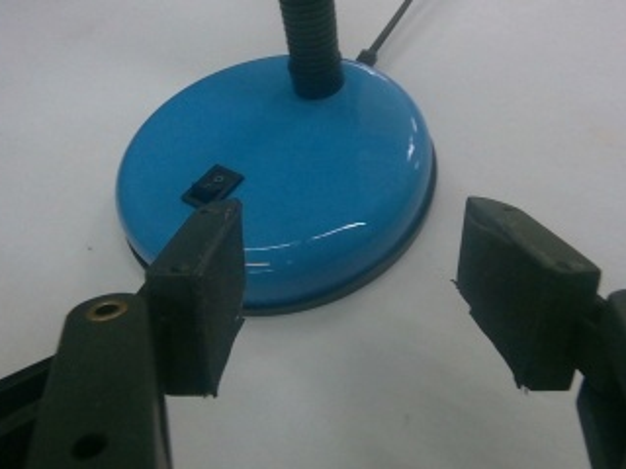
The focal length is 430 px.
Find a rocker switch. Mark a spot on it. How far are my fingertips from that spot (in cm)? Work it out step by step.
Where the fingertips would meet: pixel (355, 259), depth ≈ 11.2 cm
Rocker switch: pixel (212, 182), depth ≈ 16.7 cm
Ahead = object depth - fingertip depth = 16.7 - 11.2 = 5.5 cm
Right of the fingertips ≈ -5.2 cm
Down from the fingertips ≈ -2.7 cm
Distance = √(ahead² + right² + down²) = √(5.5² + (-5.2)² + (-2.7)²) = 8.0 cm
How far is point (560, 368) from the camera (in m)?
0.079
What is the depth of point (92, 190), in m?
0.213
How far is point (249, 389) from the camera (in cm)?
14.5
